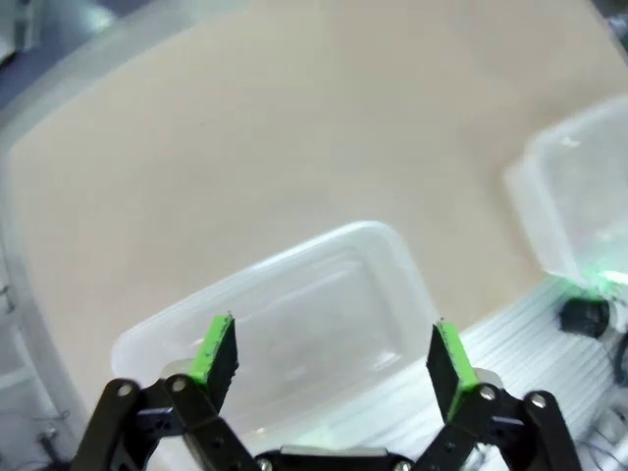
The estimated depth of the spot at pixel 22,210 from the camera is 0.344 metres.
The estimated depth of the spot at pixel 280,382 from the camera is 0.358 metres.
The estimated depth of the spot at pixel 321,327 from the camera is 0.367 metres.
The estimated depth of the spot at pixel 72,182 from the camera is 0.353 metres.
